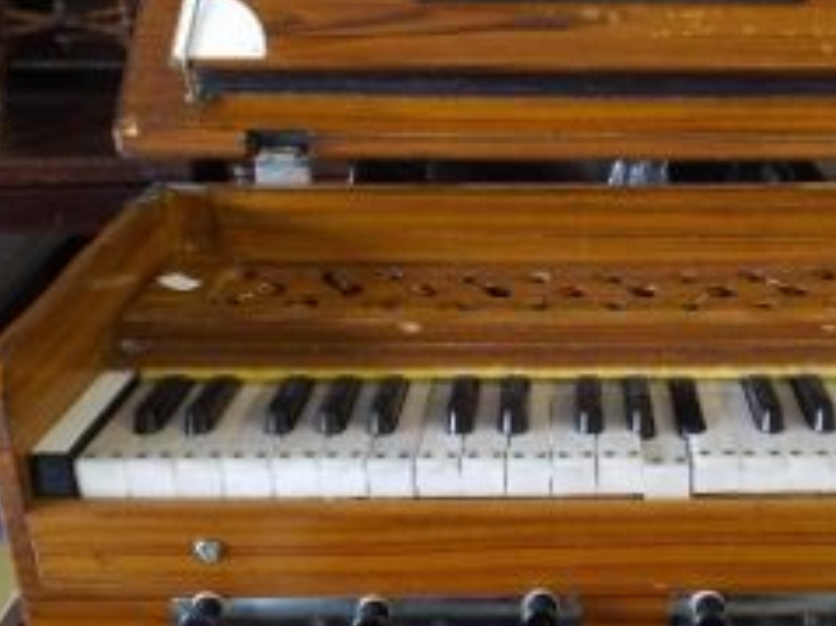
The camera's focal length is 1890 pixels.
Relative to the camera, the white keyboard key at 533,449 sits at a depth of 89.9 centimeters.
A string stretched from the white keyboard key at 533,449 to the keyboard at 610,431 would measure 4.1 centimeters.
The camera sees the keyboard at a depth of 91.5 centimeters.
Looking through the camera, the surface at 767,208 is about 111.4 centimeters away.
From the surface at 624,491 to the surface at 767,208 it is 28.2 centimeters.
